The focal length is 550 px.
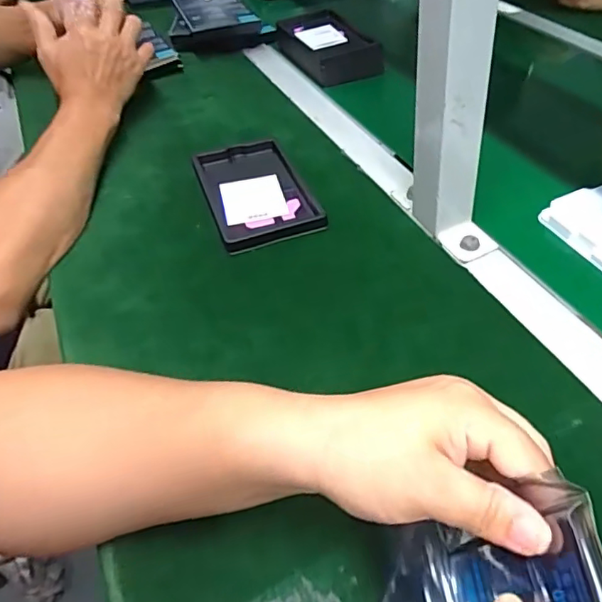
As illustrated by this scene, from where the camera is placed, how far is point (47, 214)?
47.3 cm

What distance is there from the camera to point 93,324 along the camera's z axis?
1.453 feet

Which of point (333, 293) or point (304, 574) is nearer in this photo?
point (304, 574)

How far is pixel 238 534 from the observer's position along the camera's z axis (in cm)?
32.2

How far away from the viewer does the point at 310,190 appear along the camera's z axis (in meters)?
0.54

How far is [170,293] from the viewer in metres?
0.46

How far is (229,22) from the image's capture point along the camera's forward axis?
2.478 ft

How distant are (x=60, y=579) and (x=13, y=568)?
7.7 cm

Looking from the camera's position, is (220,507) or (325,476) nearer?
(325,476)

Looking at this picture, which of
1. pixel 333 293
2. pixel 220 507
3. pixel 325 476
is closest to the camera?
pixel 325 476

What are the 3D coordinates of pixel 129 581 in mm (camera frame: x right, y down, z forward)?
(-80, 135, 312)

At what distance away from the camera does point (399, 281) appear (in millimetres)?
437

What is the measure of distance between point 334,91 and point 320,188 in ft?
0.78

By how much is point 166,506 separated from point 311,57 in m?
0.62

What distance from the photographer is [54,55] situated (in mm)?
581

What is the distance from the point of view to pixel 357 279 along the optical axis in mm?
448

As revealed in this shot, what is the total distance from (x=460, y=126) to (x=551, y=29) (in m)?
0.60

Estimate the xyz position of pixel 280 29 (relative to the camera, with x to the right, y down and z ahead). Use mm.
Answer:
(-25, -404, 772)

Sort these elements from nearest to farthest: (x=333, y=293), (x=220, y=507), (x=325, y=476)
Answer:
(x=325, y=476), (x=220, y=507), (x=333, y=293)

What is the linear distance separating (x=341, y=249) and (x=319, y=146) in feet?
0.57

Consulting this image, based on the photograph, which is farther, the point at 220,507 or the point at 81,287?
the point at 81,287

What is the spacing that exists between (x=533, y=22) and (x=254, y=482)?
0.90 m

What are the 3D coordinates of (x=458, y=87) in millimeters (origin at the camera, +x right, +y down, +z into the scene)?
(118, -159, 371)
